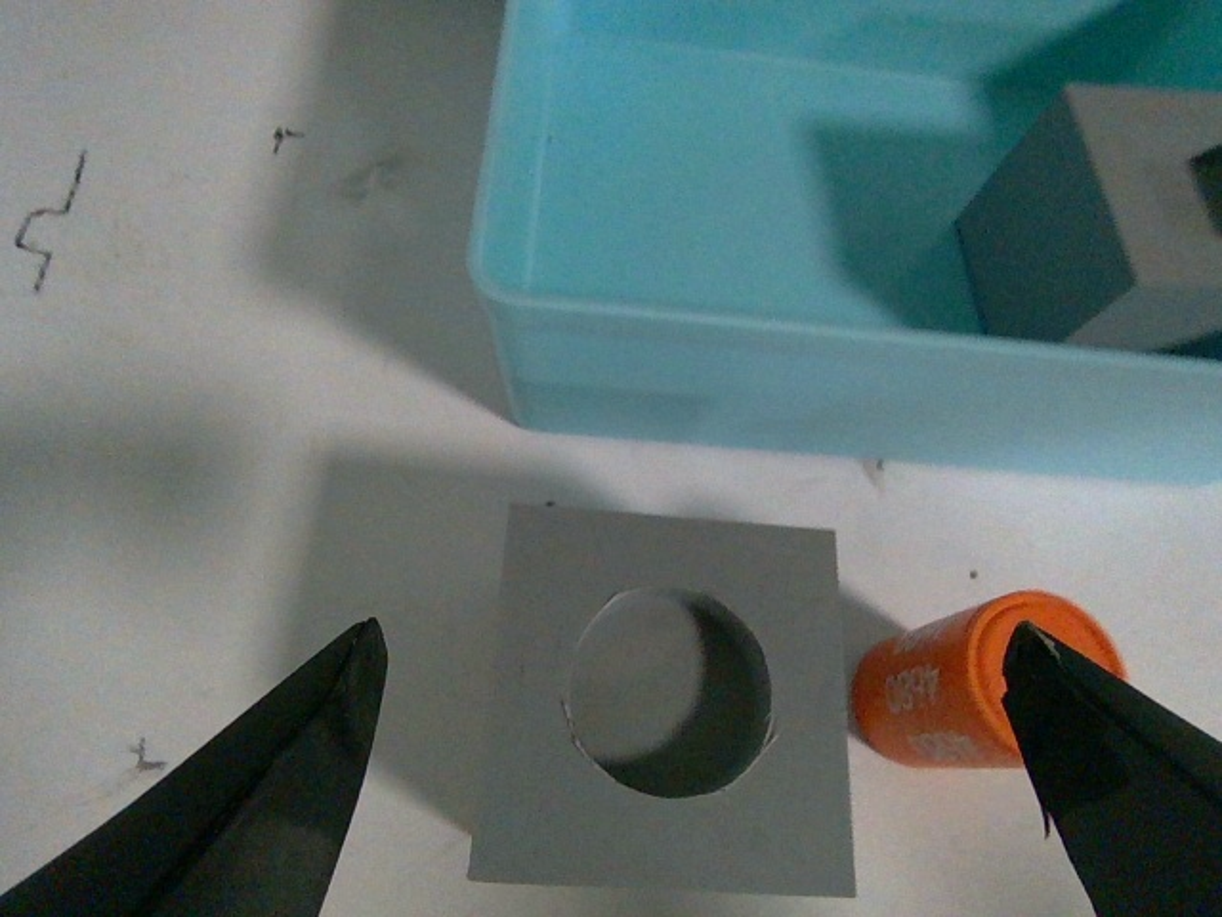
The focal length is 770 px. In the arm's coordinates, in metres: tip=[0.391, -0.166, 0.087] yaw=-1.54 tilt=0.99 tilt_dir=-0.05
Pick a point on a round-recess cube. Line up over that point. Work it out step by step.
Round-recess cube: at (554, 763)
Where the gripper would land: (590, 730)
Offset right in the image ~ -0.009 m
Offset up in the image ~ -0.008 m
Image right, in the arm's axes = (cos(yaw), sin(yaw)) = (cos(-1.54), sin(-1.54)) = (0.031, -1.000)
Image up, in the arm's axes = (-sin(yaw), cos(yaw)) = (1.000, 0.031)
Move = offset right * image right + offset up * image up = -0.009 * (0.031, -1.000) + (-0.008) * (1.000, 0.031) = (-0.008, 0.009) m
Goal = tip + move = (0.391, -0.166) + (-0.008, 0.009) = (0.383, -0.157) m
Distance to move = sqrt((-0.008)**2 + 0.009**2) = 0.012 m
Already lined up (within 0.02 m)? 0.012 < 0.02, so yes
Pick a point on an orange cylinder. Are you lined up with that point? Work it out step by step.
Orange cylinder: at (948, 692)
Where the gripper would land: (590, 730)
Offset right in the image ~ 0.096 m
Offset up in the image ~ 0.013 m
Image right, in the arm's axes = (cos(yaw), sin(yaw)) = (cos(-1.54), sin(-1.54)) = (0.031, -1.000)
Image up, in the arm's axes = (-sin(yaw), cos(yaw)) = (1.000, 0.031)
Move = offset right * image right + offset up * image up = 0.096 * (0.031, -1.000) + 0.013 * (1.000, 0.031) = (0.016, -0.096) m
Goal = tip + move = (0.391, -0.166) + (0.016, -0.096) = (0.407, -0.262) m
Distance to move = sqrt(0.016**2 + (-0.096)**2) = 0.097 m
Lined up (within 0.02 m)? 0.097 >= 0.02, so no
